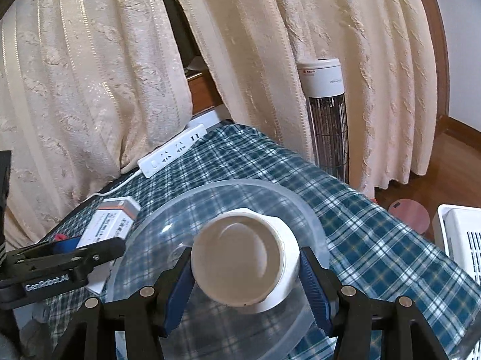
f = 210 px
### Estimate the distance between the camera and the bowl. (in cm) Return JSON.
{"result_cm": 16.5}

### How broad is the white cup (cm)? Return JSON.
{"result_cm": 5.8}

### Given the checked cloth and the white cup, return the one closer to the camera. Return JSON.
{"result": "white cup"}

